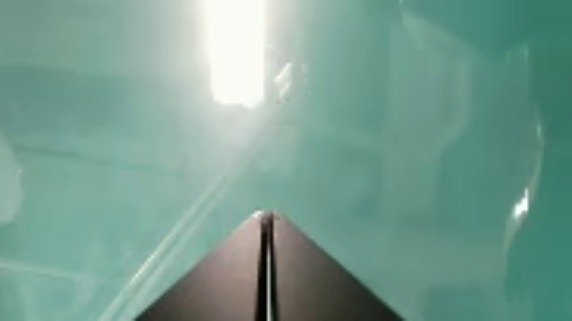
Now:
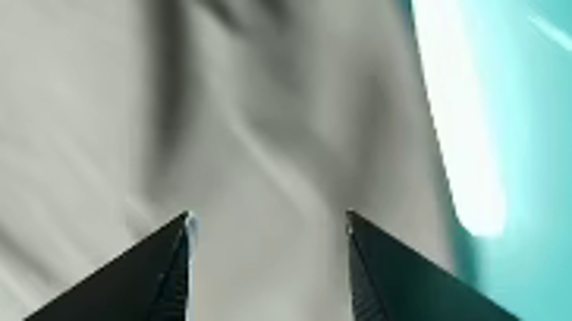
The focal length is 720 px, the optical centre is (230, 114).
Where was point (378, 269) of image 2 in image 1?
on the gripper
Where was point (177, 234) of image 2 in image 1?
on the gripper
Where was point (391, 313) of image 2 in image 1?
on the gripper
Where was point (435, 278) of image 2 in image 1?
on the gripper
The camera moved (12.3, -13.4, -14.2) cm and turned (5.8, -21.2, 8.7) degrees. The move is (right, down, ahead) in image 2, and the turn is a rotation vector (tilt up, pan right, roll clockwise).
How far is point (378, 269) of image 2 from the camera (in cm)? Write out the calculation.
Same point in image 1: it moves with the camera, so can't triangulate
Depth: about 13.2 cm
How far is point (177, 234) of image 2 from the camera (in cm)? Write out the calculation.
Same point in image 1: it moves with the camera, so can't triangulate
Depth: about 15.0 cm
